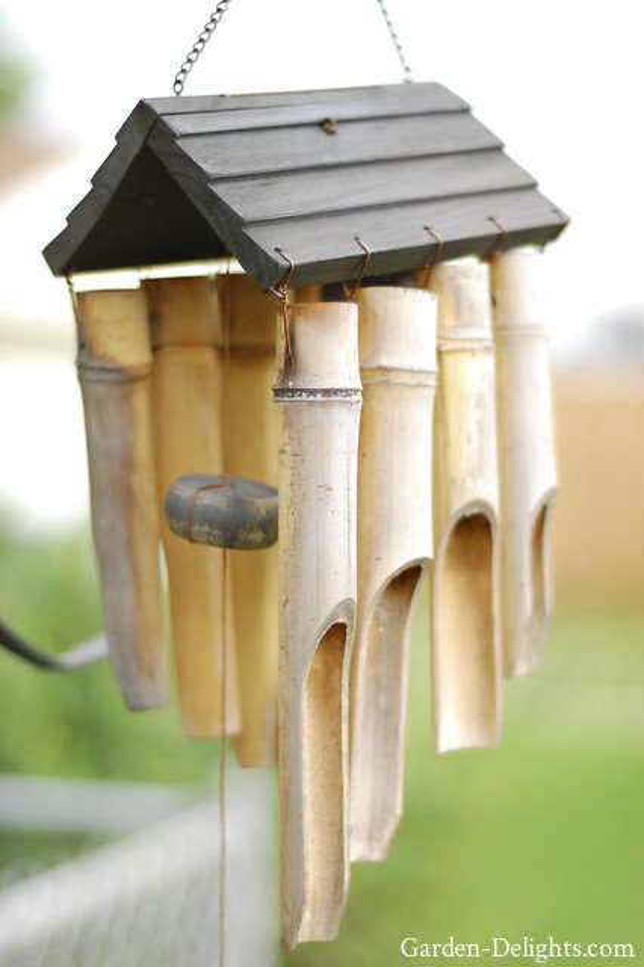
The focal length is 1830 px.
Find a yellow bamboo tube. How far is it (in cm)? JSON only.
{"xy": [316, 611], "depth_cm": 66.9}
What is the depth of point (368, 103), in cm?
80.0
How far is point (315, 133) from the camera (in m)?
0.755
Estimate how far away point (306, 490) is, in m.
0.669
